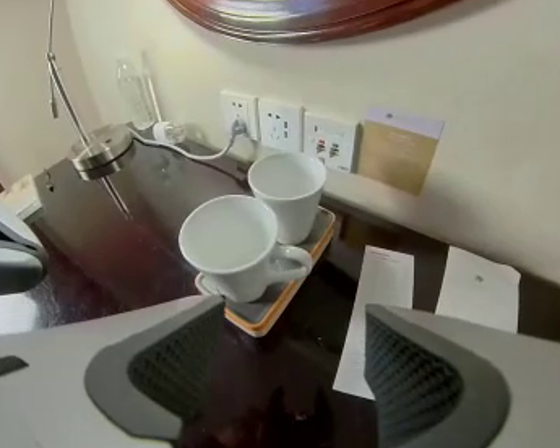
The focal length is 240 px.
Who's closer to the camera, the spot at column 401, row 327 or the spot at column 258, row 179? the spot at column 401, row 327
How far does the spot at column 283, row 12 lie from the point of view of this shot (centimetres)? around 23.7 centimeters
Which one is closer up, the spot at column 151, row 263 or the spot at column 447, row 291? the spot at column 447, row 291
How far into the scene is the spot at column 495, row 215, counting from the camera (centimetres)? around 26.5 centimeters
